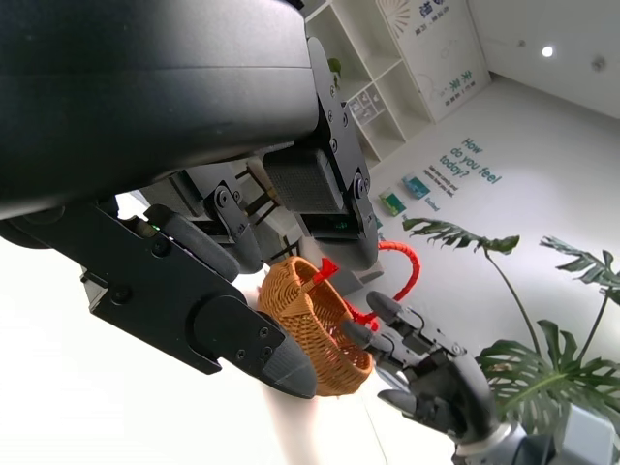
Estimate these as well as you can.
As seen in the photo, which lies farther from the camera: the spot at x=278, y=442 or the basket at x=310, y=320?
Comparing the spot at x=278, y=442 with the basket at x=310, y=320, the object at greater depth is the basket at x=310, y=320.

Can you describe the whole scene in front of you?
Black robotic fingers fill much of the left side of the view, above a bright white surface with an orange-brown wicker basket that has a red handle. Another dark robotic hand reaches in from the lower right. The view is tilted, and behind it are a white wall with green lettering, white shelves and a plant with large split leaves.

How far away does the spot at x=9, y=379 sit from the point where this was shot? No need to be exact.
The spot at x=9, y=379 is at a depth of 20cm.

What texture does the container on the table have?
A woven wicker texture

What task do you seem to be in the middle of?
Handling or reaching for a basket

